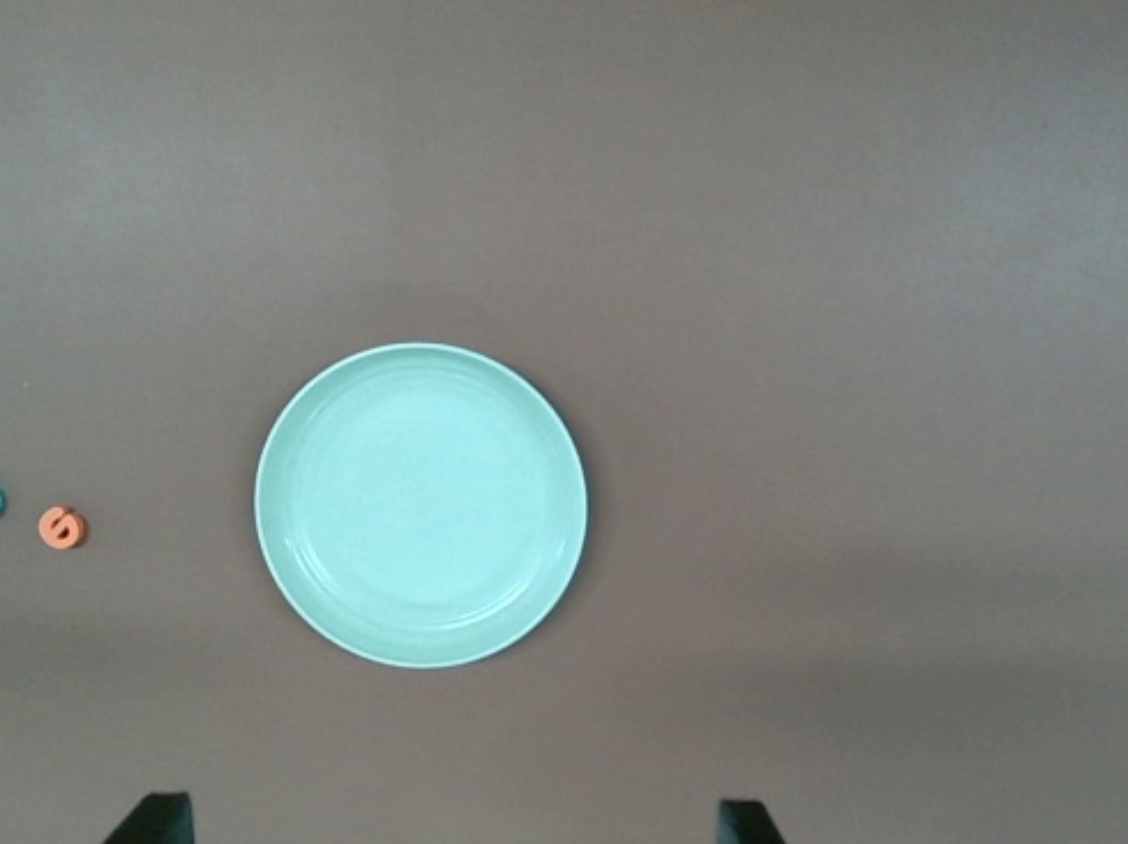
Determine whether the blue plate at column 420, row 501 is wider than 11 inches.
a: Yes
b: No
b
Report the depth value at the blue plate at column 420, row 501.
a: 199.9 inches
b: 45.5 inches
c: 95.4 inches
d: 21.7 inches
d
